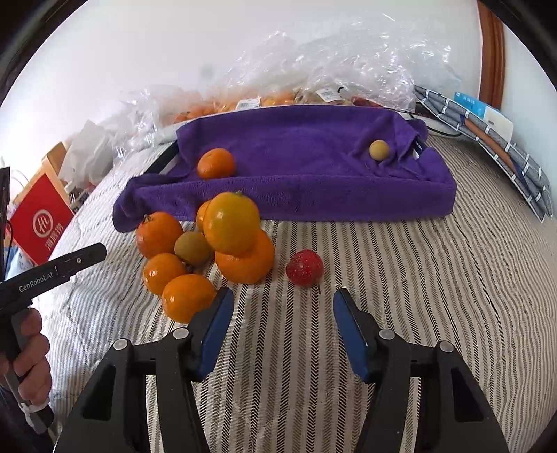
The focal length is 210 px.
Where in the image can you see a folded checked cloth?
[494,146]

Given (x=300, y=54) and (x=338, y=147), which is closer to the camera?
(x=338, y=147)

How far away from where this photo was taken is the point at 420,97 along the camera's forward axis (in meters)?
0.27

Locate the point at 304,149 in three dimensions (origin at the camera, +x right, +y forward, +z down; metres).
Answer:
(0.027, 0.248, -0.107)

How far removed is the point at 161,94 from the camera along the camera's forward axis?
29.9 centimetres

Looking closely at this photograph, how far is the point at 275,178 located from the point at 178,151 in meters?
0.20

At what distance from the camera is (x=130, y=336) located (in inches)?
4.75

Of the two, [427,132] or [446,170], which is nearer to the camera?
[446,170]

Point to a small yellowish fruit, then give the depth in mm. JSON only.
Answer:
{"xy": [379, 149], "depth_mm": 206}

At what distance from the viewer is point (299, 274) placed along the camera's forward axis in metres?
0.13

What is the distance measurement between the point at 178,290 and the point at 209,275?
1.48 inches

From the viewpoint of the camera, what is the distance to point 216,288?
0.15 meters

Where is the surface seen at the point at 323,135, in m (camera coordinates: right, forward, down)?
(0.054, 0.263, -0.136)

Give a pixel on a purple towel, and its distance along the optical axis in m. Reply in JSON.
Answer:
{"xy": [296, 146], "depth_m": 0.256}

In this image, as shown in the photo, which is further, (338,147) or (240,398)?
(338,147)

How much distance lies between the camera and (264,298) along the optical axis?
138 millimetres

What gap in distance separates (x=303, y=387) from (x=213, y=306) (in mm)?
67

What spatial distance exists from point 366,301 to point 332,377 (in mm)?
53

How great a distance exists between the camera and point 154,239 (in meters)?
0.15

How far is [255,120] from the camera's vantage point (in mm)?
302

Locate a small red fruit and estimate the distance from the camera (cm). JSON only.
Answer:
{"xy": [304, 267], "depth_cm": 12.9}
